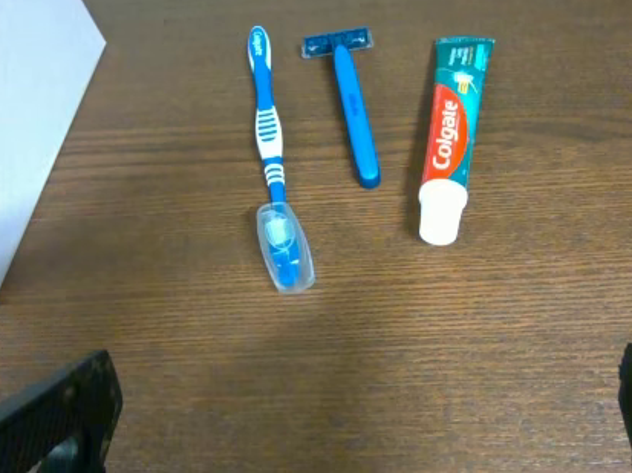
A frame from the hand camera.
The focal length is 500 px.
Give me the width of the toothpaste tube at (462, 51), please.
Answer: 2.1 cm
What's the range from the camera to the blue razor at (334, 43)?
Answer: 30.1 cm
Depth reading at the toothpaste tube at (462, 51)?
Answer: 28.3 cm
